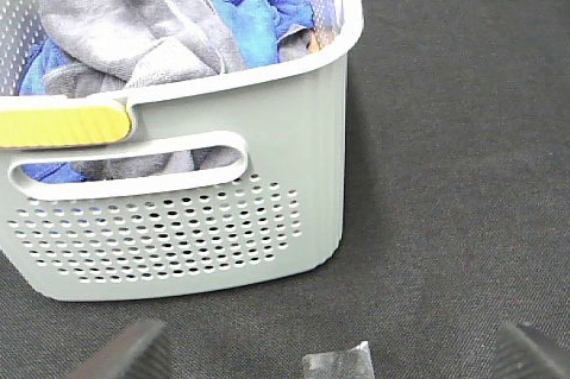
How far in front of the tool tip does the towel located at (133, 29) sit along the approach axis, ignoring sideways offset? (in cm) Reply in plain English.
In the gripper's forward direction, the gap from the tips to the towel located at (133, 29) measures 36.4 cm.
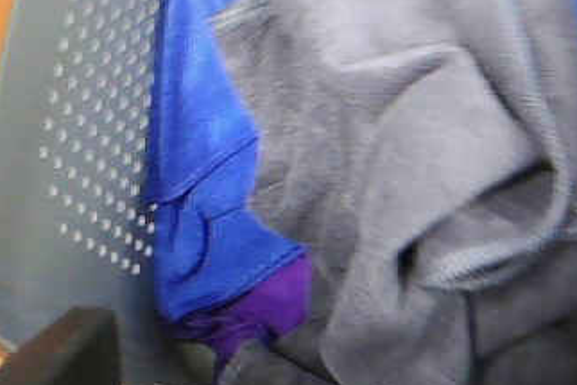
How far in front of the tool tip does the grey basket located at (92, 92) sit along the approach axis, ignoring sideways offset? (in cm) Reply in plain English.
In the gripper's forward direction, the gap from the tips to the grey basket located at (92, 92) measures 21.9 cm.
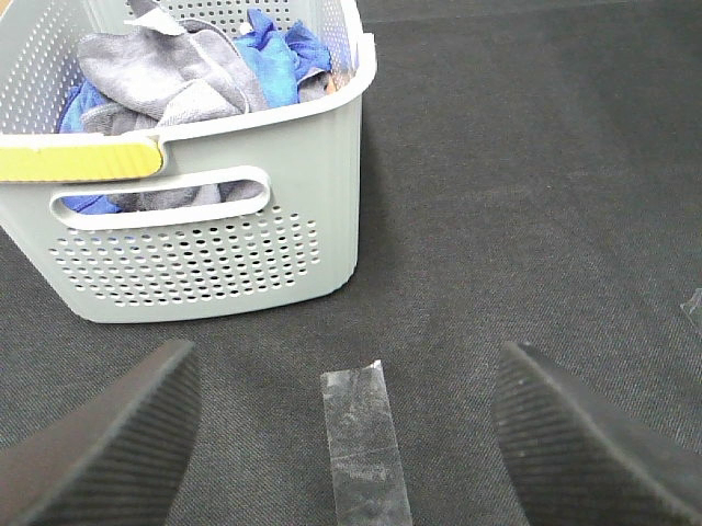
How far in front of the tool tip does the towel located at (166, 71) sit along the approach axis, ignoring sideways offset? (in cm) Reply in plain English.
In the gripper's forward direction, the gap from the tips to the towel located at (166, 71) measures 36.6 cm.
